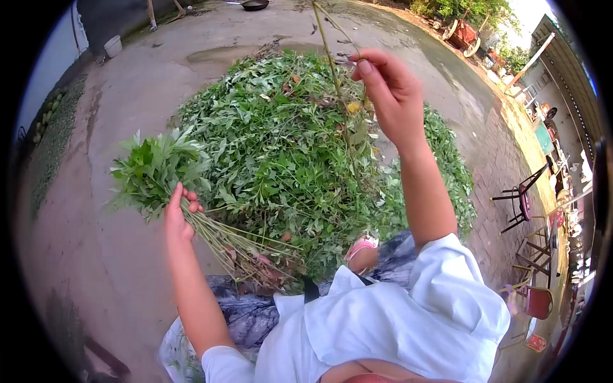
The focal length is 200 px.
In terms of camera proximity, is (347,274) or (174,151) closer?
(174,151)

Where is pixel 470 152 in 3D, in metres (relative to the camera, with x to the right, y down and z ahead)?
(1.291, -0.280, 1.171)

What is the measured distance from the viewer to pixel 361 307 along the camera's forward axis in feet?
0.757

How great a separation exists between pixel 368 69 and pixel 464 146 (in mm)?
1575

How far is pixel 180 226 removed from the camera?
0.968ft

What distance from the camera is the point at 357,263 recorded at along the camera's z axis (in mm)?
730

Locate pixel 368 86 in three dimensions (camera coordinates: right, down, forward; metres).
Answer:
(0.058, -0.101, 0.173)

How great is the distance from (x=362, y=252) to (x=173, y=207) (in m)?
0.663

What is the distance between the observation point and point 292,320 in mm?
267

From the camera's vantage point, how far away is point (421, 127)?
18.0 centimetres

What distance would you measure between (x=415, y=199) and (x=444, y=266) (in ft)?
0.355

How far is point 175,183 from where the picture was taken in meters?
0.317

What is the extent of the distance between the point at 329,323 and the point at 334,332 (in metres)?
0.018

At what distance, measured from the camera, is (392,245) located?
1.950 ft

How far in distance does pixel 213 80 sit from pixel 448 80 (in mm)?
2338

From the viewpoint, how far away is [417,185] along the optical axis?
0.231 metres

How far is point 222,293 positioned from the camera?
14.19 inches

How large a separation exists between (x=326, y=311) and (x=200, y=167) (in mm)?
391

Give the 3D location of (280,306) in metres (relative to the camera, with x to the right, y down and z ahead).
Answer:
(-0.070, 0.278, 0.391)
